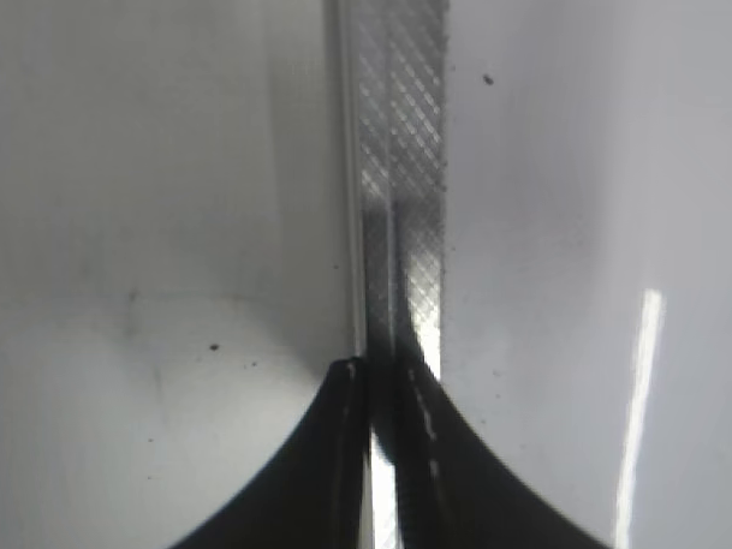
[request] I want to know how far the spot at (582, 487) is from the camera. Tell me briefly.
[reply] The distance from the camera to the spot at (582, 487) is 0.153 meters.
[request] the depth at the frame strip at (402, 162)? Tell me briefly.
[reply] Looking through the camera, the frame strip at (402, 162) is about 0.113 meters away.
